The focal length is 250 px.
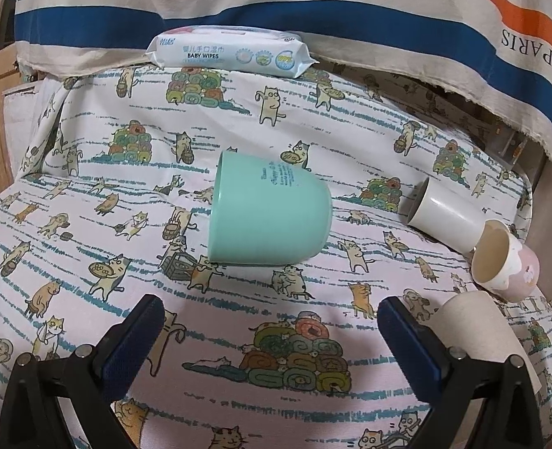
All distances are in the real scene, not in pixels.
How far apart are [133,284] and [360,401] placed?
0.189 meters

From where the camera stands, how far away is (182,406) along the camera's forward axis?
0.363ft

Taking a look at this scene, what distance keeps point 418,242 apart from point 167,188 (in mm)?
347

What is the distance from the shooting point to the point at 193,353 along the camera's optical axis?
0.466 ft

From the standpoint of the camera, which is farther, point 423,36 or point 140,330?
point 423,36

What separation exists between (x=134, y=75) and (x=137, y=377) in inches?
13.29

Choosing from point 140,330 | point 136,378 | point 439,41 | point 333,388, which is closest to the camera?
point 140,330

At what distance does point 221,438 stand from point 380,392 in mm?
110

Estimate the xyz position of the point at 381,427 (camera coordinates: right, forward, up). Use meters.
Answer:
(0.070, 0.115, -0.133)

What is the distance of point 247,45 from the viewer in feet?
0.810

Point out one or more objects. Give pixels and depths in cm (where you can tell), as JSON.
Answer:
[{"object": "mint green cup", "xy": [268, 214], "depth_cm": 17.2}, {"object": "beige cup", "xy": [476, 329]}]

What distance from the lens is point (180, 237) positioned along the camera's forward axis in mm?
227

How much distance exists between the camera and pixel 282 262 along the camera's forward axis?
0.673ft

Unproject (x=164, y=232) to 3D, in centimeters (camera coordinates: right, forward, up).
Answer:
(-10.8, 22.9, -0.7)

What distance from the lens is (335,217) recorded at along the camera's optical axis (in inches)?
12.42

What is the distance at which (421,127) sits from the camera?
304mm

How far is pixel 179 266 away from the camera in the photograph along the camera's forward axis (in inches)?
7.86
